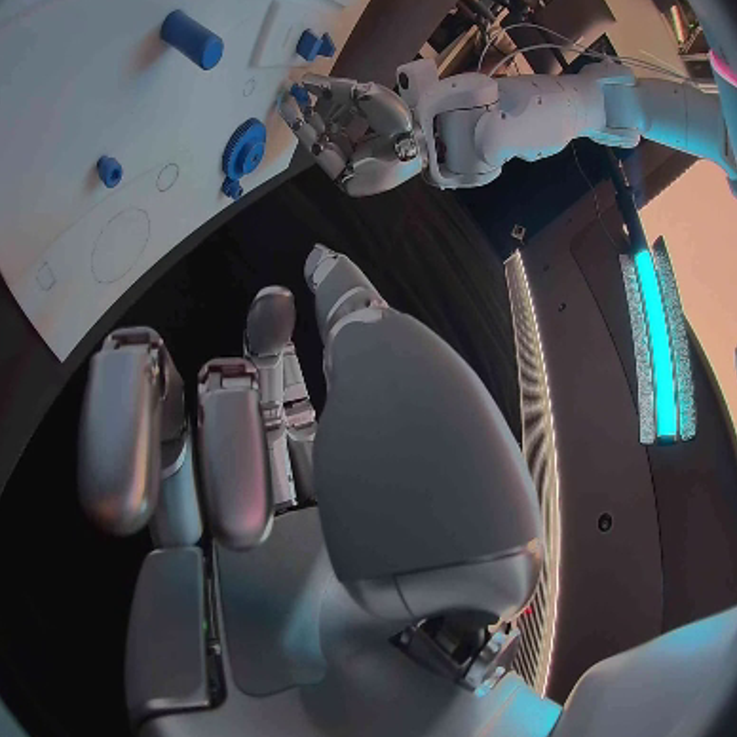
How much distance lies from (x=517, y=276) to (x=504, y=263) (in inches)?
12.33

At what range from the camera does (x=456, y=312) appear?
1.52 metres

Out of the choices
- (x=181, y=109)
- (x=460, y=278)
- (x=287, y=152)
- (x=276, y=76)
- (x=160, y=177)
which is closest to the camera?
(x=181, y=109)

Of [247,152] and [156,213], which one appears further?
[247,152]

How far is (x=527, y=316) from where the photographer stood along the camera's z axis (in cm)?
242.6

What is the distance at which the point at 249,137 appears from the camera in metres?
0.21

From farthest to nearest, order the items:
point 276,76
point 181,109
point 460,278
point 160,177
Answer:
point 460,278 → point 276,76 → point 160,177 → point 181,109

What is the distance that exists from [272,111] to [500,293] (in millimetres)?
2687

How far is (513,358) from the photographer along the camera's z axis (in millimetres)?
2224

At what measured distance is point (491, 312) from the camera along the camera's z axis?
2031mm

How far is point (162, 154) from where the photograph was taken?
0.429 feet

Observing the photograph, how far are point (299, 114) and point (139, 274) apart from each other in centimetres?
22.1

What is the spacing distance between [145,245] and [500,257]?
345.4 cm

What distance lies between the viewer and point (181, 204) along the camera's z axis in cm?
19.2

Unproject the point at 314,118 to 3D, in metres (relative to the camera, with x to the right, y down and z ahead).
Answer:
(-0.053, -0.214, 0.219)

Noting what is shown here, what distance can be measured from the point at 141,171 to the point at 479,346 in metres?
1.82

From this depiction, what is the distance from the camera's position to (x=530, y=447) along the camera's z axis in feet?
6.11

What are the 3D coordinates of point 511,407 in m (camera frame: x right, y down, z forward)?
(1.145, 0.254, 1.874)

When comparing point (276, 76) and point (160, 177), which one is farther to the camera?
point (276, 76)

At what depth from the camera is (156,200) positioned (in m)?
0.16

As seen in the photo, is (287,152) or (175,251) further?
(287,152)

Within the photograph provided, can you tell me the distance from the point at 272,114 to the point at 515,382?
2.37 meters

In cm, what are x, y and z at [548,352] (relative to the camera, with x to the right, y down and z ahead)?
(170.4, -10.4, 211.0)
